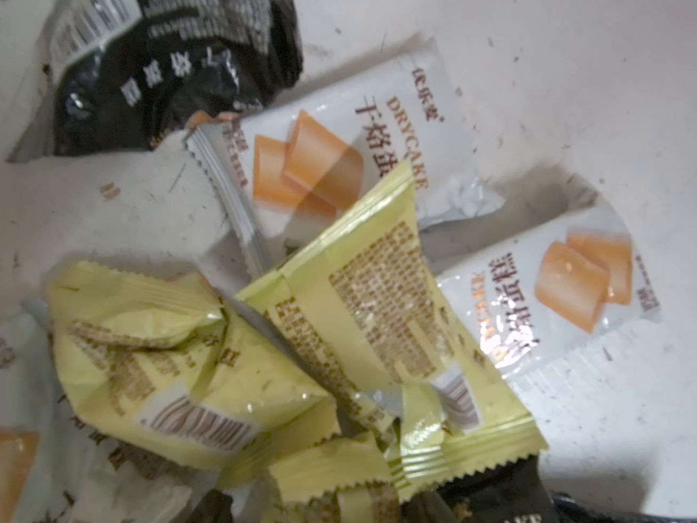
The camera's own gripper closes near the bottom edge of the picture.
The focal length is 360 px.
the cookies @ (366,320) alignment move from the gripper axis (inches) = right by 0.4, up by 1.7
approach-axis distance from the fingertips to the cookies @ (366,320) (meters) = 0.016
